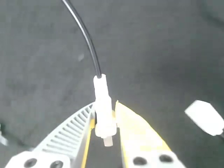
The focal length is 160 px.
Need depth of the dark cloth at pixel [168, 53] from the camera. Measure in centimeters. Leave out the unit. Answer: 25
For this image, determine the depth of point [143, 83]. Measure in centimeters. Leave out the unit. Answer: 26
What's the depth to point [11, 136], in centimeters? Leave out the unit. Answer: 28
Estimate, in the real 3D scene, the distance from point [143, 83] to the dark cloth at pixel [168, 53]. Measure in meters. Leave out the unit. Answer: 0.06
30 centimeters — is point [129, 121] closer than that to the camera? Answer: Yes.
